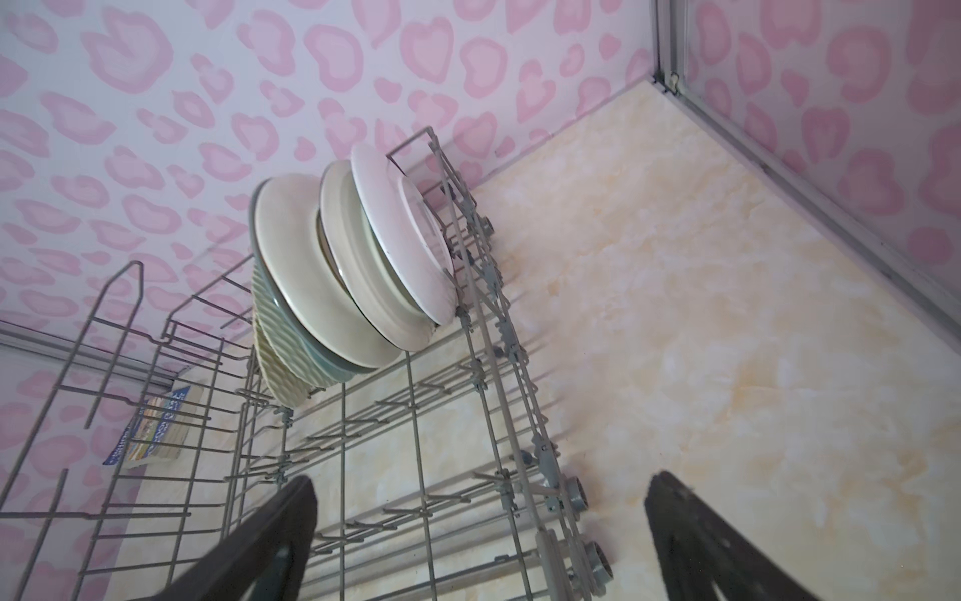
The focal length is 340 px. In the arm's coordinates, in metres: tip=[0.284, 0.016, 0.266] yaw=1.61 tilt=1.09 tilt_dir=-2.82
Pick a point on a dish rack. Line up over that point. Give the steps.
Dish rack: pixel (445, 522)
Spot straight below the gripper: (617, 514)
Offset right in the image ≈ -0.173 m
Offset up in the image ≈ -0.003 m
Image right, in the arm's axes = (cos(yaw), sin(yaw)) = (cos(1.61), sin(1.61)) = (-0.039, 0.999)
Image up, in the arm's axes = (-sin(yaw), cos(yaw)) = (-0.999, -0.039)
Move = offset right × image right + offset up × image up = -0.173 × (-0.039, 0.999) + (-0.003) × (-0.999, -0.039) = (0.010, -0.173) m
Target = tip + move = (0.284, 0.016) + (0.010, -0.173) = (0.294, -0.157) m
Length of the move = √(0.010² + (-0.173)²) = 0.173 m
Lined up before the move (within 0.02 m)? 0.173 ≥ 0.02, so no
